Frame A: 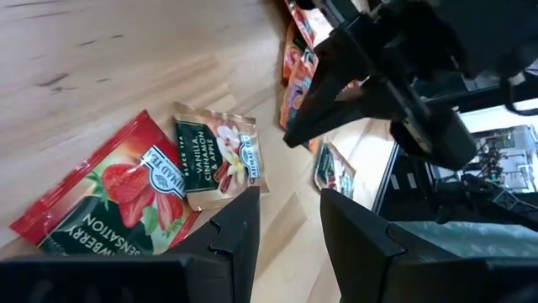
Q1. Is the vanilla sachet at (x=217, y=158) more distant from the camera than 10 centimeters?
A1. yes

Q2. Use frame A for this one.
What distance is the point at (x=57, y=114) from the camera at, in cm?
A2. 12.0 centimeters

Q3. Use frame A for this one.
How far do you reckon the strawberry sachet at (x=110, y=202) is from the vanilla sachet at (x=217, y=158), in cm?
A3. 6.8 centimeters

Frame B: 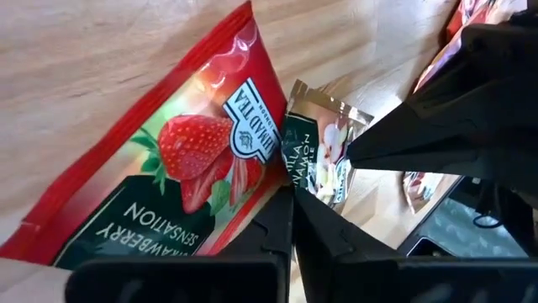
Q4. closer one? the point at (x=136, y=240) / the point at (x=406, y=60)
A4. the point at (x=136, y=240)

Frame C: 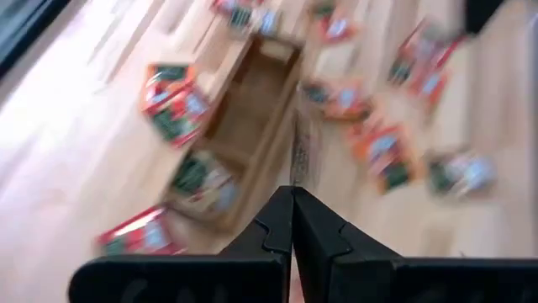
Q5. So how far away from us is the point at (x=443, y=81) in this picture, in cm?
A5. 39.9 centimeters

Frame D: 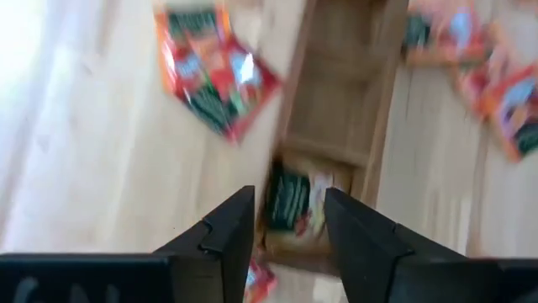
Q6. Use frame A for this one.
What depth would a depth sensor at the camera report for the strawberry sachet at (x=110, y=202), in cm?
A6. 12.7 centimeters

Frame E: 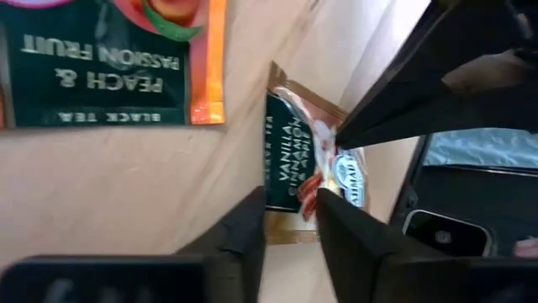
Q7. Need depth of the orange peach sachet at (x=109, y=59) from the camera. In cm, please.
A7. 6.5 centimeters

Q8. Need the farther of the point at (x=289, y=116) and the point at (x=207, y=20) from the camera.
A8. the point at (x=289, y=116)

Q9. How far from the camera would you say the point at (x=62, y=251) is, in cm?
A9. 6.7 centimeters

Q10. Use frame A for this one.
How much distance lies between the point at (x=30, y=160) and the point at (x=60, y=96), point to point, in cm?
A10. 3.1 centimeters

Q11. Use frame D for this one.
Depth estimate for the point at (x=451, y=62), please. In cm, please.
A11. 25.5 centimeters

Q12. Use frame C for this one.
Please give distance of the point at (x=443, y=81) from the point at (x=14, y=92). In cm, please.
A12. 60.8 centimeters

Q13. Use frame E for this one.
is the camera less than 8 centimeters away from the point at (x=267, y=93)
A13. no

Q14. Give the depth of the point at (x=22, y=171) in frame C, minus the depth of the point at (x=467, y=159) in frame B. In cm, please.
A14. 20.8 centimeters

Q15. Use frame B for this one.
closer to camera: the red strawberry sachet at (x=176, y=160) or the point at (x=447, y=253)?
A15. the red strawberry sachet at (x=176, y=160)

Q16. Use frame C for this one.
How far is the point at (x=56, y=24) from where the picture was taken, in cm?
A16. 41.6 centimeters

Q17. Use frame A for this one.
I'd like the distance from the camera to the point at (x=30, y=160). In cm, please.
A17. 11.0 centimeters

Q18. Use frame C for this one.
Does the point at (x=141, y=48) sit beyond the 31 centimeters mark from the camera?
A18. yes

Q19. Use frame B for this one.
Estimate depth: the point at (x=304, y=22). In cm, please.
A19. 9.7 centimeters

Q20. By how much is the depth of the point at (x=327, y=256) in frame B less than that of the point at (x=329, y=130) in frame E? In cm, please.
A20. 5.9 centimeters

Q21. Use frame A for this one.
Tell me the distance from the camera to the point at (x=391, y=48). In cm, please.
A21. 16.6 centimeters

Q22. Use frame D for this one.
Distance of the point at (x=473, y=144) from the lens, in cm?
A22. 25.4 centimeters

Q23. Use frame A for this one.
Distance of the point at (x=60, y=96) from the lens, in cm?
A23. 12.2 centimeters

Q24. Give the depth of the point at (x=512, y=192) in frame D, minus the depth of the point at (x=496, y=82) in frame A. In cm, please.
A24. -29.8 centimeters

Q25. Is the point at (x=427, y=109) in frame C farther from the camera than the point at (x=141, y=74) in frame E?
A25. yes

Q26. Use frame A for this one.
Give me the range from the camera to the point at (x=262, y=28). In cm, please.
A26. 25.3 centimeters

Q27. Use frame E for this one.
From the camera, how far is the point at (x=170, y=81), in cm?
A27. 7.6 centimeters

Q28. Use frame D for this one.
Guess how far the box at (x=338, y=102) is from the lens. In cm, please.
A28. 24.3 centimeters

